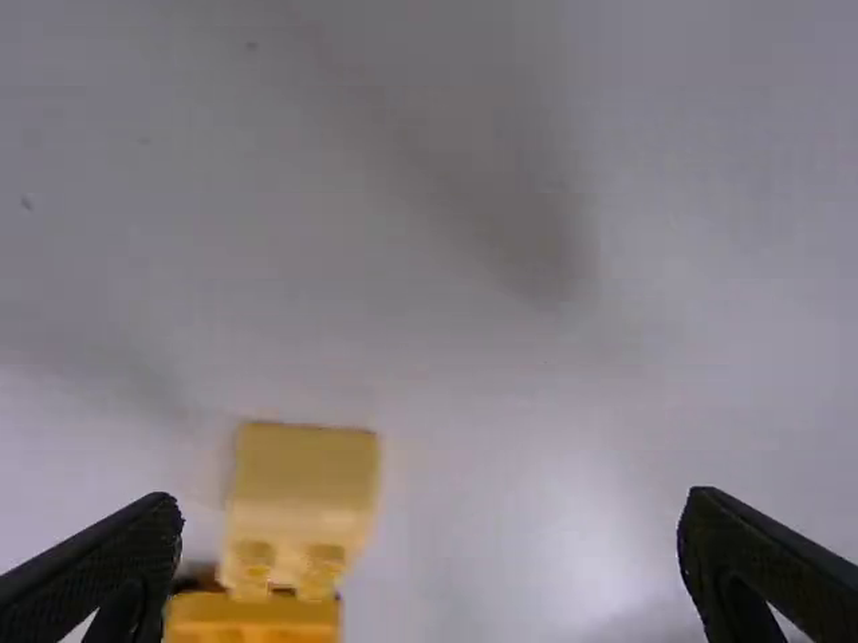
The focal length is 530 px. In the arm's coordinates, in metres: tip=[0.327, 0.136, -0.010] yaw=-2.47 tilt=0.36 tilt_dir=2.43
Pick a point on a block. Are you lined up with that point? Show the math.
Block: at (303, 490)
Where the gripper would land: (424, 389)
Offset right in the image ~ -0.027 m
Offset up in the image ~ -0.015 m
Image right, in the arm's axes = (cos(yaw), sin(yaw)) = (cos(-2.47), sin(-2.47)) = (-0.783, -0.622)
Image up, in the arm's axes = (-sin(yaw), cos(yaw)) = (0.622, -0.783)
Move = offset right * image right + offset up * image up = -0.027 * (-0.783, -0.622) + (-0.015) * (0.622, -0.783) = (0.012, 0.029) m
New position = tip + move = (0.327, 0.136) + (0.012, 0.029) = (0.339, 0.165) m
Length of the move = sqrt(0.012**2 + 0.029**2) = 0.031 m
Lined up (within 0.02 m)? 0.031 >= 0.02, so no
